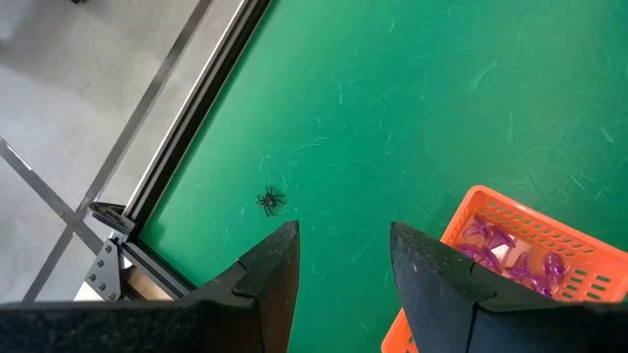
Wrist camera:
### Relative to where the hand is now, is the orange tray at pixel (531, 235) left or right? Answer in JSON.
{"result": "right"}

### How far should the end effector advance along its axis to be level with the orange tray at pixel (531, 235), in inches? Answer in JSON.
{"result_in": 5.3}

